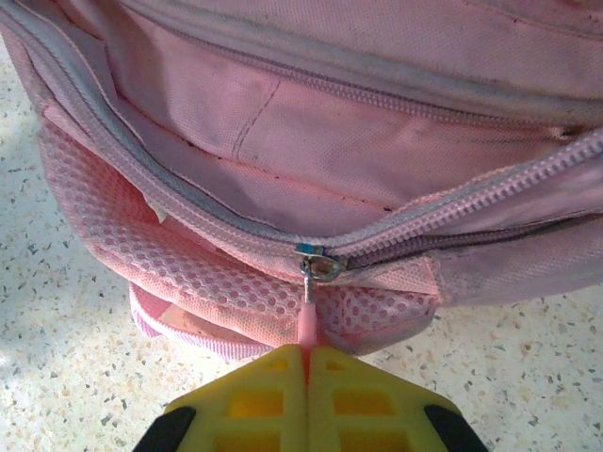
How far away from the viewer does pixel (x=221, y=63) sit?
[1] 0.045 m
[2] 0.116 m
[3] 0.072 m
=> [2] 0.116 m
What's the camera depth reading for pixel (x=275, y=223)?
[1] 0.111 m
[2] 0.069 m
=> [1] 0.111 m
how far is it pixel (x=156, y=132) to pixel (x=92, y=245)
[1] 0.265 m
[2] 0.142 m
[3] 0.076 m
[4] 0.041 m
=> [4] 0.041 m
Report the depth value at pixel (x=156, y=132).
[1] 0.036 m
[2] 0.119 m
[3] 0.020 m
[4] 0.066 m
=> [2] 0.119 m
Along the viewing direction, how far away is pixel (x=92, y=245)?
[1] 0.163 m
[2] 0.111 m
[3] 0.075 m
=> [2] 0.111 m
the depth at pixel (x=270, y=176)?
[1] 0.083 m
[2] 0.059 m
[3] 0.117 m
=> [3] 0.117 m
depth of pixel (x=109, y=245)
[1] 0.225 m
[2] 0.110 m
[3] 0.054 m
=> [2] 0.110 m
